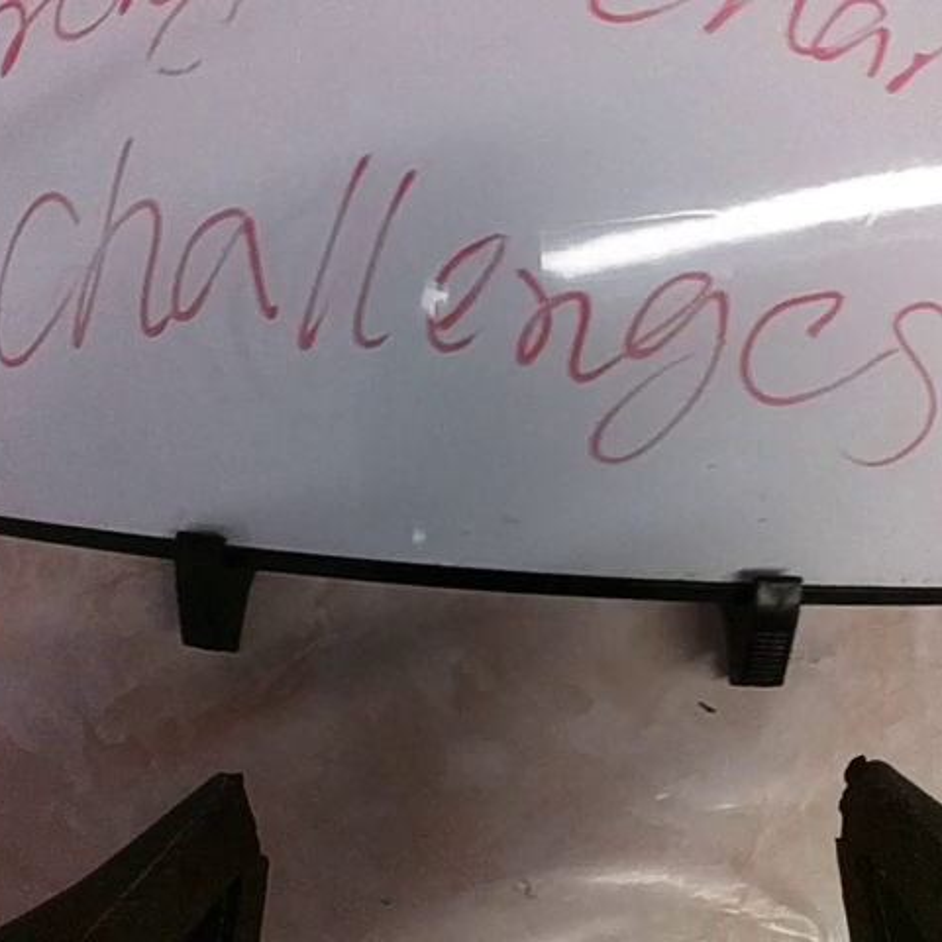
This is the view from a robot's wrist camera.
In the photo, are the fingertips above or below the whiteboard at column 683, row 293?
Below.
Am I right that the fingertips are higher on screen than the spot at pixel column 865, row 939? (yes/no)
Yes.
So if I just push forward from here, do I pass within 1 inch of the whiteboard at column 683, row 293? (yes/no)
No.
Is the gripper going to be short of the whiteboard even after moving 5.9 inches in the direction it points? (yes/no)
No.
